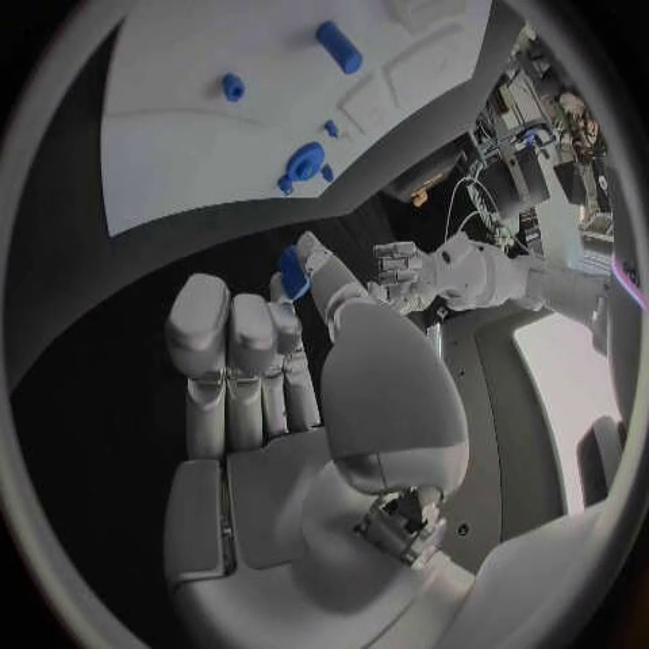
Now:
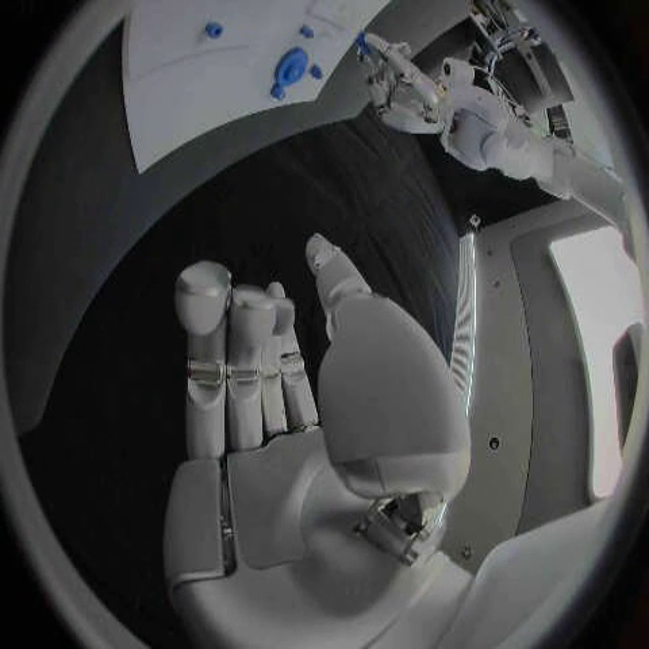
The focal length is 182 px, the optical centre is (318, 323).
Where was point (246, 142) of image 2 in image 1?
[242, 225]
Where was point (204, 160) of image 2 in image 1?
[193, 234]
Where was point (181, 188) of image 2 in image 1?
[162, 257]
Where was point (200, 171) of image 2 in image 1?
[187, 244]
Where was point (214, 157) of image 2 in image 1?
[204, 233]
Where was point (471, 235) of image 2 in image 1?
[437, 325]
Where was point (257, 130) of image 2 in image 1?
[256, 215]
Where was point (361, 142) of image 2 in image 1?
[347, 234]
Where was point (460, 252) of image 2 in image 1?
[428, 344]
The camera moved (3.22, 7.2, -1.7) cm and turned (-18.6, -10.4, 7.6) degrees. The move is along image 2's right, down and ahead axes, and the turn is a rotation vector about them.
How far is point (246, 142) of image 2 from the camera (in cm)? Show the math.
In image 1: (242, 225)
Lens distortion: too large to triangulate
Depth by eye ≈ 29.2 cm
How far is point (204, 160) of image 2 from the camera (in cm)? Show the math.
In image 1: (193, 234)
Lens distortion: too large to triangulate
Depth by eye ≈ 23.5 cm
